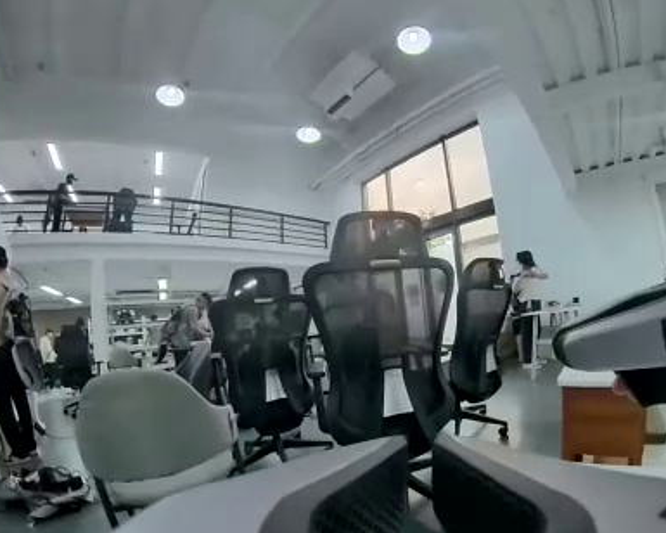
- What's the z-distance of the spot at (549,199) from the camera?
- 285.6 cm or so.
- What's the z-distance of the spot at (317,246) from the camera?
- 654.5 cm or so.
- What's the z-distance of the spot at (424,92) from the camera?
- 427.4 cm or so.
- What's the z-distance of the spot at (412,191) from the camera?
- 530.9 cm or so.
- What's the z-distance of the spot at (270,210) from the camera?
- 617.5 cm or so.
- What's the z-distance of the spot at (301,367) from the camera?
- 138.8 cm or so.
